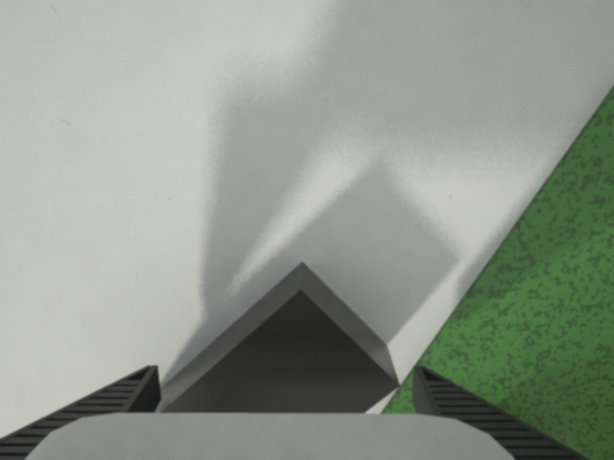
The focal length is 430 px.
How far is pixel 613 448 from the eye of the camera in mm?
167

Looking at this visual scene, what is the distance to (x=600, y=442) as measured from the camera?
0.166 metres

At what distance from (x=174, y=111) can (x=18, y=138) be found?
0.051 meters

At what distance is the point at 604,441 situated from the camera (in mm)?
166

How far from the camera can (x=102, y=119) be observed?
137 millimetres

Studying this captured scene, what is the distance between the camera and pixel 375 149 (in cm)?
13.9

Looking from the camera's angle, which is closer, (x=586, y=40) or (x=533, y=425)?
(x=586, y=40)

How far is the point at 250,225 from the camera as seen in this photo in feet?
0.479

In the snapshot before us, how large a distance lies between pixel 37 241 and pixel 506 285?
16.1 centimetres

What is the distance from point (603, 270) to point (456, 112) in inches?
2.95

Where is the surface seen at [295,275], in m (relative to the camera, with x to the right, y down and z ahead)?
(-0.004, 0.015, 0.142)

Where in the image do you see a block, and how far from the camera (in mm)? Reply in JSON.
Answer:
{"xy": [288, 358], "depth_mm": 133}

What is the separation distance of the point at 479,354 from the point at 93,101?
15.6 cm

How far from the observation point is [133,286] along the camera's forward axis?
0.153 metres

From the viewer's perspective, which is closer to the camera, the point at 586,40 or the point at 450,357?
the point at 586,40

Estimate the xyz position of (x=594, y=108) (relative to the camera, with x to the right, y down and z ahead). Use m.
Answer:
(0.089, -0.038, 0.135)

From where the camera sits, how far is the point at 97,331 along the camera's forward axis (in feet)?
0.517
